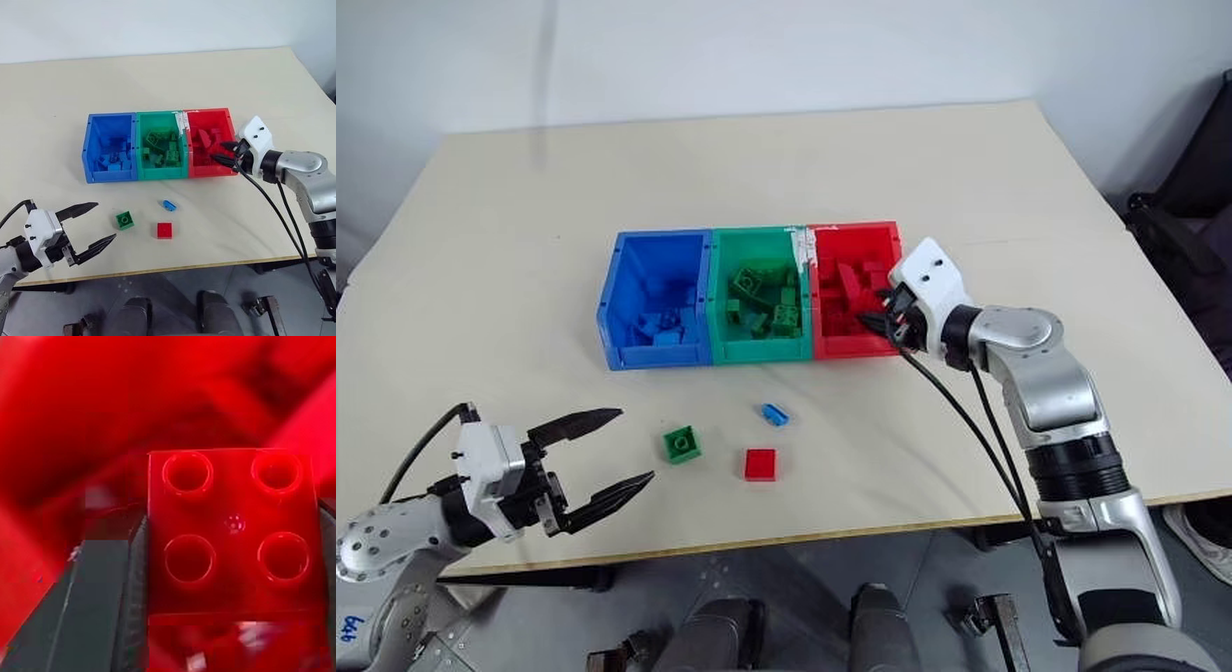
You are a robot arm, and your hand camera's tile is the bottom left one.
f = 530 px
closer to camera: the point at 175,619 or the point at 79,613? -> The point at 79,613
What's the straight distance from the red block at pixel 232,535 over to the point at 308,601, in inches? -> About 0.7 inches
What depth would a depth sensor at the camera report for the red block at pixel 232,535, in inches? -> About 3.6 inches
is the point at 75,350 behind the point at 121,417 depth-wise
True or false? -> False
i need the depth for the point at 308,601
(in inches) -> About 3.4 inches
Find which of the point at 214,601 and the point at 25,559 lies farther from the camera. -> The point at 25,559
